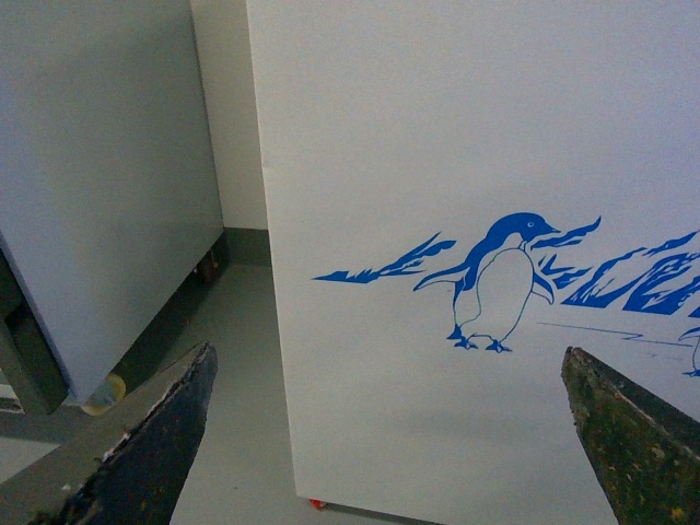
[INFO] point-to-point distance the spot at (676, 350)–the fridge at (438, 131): 26.1 cm
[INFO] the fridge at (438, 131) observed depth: 29.5 cm
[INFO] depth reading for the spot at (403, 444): 46.4 cm
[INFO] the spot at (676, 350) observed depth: 34.6 cm
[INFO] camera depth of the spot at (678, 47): 25.0 cm
